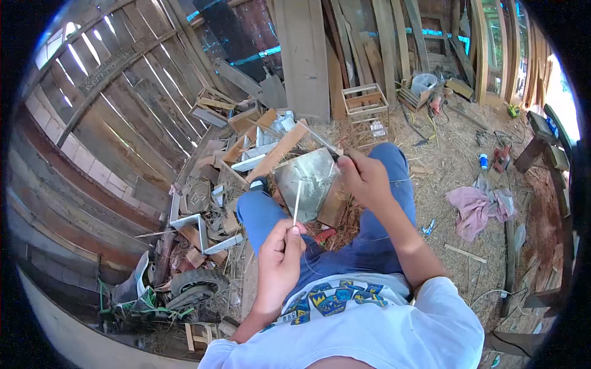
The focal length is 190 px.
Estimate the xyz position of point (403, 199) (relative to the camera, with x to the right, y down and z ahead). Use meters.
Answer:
(0.281, 0.034, 0.442)

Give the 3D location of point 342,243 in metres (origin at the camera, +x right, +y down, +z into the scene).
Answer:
(0.241, 0.294, 0.947)

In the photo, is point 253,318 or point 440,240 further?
point 440,240

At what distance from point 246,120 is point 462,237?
65.79 inches

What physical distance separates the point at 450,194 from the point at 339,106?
0.943 metres

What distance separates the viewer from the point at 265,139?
1.384m

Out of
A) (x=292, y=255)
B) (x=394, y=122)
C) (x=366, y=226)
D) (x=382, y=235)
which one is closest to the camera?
(x=292, y=255)

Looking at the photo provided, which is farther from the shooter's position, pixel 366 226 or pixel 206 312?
pixel 206 312

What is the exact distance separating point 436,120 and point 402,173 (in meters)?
0.943

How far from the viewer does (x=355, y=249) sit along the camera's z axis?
0.482 meters

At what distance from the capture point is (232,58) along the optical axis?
53.98 inches

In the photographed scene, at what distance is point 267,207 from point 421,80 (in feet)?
3.951

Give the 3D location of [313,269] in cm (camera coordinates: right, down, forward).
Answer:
(4.7, 22.2, 47.9)

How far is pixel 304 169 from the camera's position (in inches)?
35.85

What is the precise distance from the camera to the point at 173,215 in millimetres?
1161

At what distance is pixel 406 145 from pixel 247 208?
3.195ft

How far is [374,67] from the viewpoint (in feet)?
3.281

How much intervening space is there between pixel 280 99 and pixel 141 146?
1.219 meters

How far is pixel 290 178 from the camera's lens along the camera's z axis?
0.898 meters

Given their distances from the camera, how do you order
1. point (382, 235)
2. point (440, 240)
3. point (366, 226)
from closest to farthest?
point (382, 235)
point (366, 226)
point (440, 240)

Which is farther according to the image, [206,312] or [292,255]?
[206,312]

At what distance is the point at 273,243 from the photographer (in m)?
0.274

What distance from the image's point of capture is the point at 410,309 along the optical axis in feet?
0.664
